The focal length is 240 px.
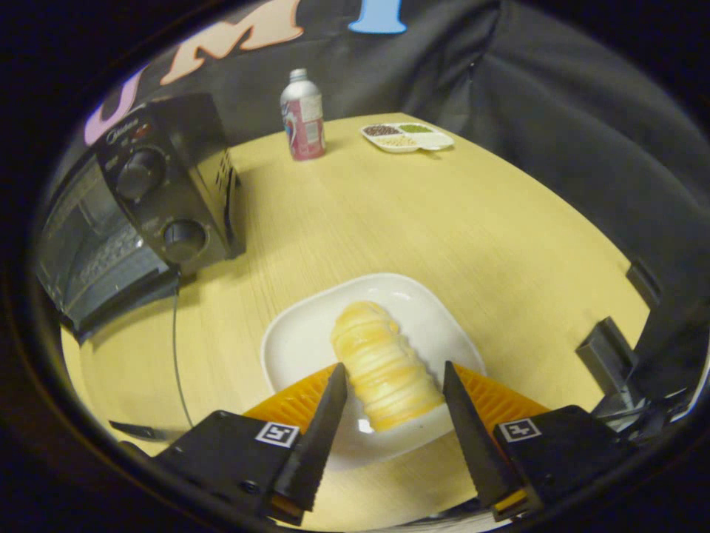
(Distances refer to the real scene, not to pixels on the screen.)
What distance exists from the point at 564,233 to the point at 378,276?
0.255 metres

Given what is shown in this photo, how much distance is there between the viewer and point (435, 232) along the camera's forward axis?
240 mm

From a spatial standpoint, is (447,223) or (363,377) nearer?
(363,377)

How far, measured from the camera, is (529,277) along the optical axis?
190mm

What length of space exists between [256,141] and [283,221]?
437mm

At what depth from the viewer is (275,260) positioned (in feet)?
0.789

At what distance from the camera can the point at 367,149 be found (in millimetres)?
387

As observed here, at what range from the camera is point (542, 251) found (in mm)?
208

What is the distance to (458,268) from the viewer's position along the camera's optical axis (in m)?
0.207

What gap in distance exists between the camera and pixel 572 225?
0.757 ft

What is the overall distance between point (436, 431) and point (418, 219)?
9.14 inches

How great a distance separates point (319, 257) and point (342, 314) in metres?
0.084

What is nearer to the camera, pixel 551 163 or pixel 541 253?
pixel 541 253

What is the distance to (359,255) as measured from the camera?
0.757 feet

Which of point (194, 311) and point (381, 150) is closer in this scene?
point (194, 311)

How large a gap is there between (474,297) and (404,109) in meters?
0.709

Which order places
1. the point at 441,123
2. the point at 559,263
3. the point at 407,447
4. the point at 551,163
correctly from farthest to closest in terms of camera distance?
the point at 441,123, the point at 551,163, the point at 559,263, the point at 407,447

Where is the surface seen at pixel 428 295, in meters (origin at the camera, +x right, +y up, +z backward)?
(0.059, -0.027, -0.186)

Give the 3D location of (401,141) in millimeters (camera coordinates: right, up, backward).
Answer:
(74, 262, -377)

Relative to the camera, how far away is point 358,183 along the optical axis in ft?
1.025

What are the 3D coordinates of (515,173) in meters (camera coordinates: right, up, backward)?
(0.265, 0.191, -0.320)

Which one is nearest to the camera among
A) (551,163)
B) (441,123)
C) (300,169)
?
(300,169)

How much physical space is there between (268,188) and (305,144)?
0.111 m
